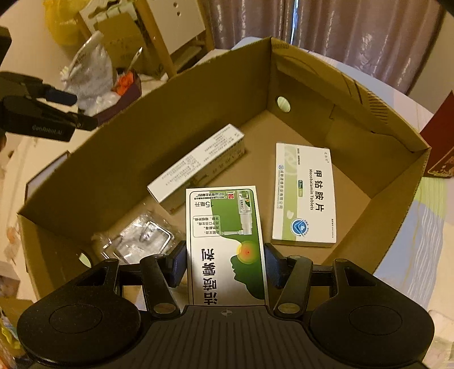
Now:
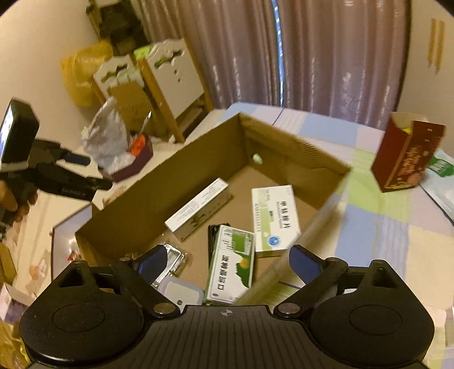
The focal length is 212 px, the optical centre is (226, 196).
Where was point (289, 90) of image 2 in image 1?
[300, 40]
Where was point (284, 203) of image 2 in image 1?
[319, 174]
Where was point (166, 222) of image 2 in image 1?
[149, 186]
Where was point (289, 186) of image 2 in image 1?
[328, 151]
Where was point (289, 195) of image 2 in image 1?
[327, 163]
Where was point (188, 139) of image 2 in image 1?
hidden
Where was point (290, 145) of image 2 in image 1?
[349, 93]
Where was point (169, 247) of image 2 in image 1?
[153, 225]
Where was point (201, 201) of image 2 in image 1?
[203, 157]
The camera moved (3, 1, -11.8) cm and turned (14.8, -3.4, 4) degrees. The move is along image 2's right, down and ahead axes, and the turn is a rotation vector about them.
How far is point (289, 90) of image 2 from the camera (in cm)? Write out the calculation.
In image 1: (300, 40)
Lens distortion: too large to triangulate
Estimated depth ≈ 130.0 cm
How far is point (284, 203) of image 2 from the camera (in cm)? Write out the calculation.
In image 1: (319, 174)
Lens distortion: too large to triangulate
Estimated depth ≈ 34.2 cm
